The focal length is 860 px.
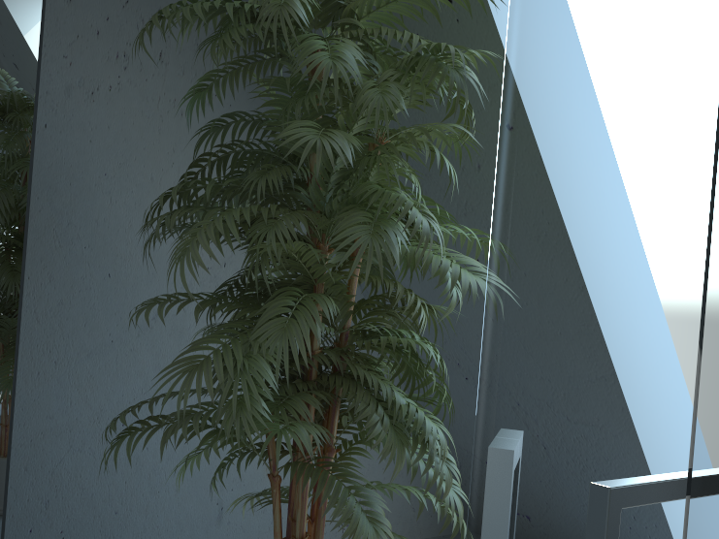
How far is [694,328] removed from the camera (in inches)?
18.0

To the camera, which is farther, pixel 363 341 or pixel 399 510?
pixel 399 510

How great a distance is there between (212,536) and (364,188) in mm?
1849

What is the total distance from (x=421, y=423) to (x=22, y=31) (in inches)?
70.8

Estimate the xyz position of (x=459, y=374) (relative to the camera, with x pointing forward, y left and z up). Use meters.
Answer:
(3.47, -0.40, -0.42)

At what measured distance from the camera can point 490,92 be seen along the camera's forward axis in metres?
2.57

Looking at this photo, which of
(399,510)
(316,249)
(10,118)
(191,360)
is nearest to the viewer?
(191,360)

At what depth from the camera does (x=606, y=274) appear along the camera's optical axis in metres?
0.47

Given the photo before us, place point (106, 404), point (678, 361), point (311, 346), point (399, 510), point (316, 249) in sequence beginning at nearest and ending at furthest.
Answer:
point (678, 361) < point (316, 249) < point (311, 346) < point (106, 404) < point (399, 510)

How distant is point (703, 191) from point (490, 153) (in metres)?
2.28

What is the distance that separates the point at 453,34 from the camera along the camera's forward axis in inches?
100

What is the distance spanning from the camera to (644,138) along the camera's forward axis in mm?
468

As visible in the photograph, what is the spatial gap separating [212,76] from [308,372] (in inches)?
31.8

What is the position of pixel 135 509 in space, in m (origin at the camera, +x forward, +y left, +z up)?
(2.95, 0.79, -0.84)

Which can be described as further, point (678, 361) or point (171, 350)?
point (171, 350)

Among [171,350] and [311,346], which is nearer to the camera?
[311,346]

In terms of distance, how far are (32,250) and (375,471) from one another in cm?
176

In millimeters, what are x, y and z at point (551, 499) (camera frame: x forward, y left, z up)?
(470, -104, -125)

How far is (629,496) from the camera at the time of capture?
46cm

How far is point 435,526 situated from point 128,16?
2557 millimetres

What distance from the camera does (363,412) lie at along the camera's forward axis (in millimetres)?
1926

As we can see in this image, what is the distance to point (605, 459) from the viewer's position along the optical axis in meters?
0.46

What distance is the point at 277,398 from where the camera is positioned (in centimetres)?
195
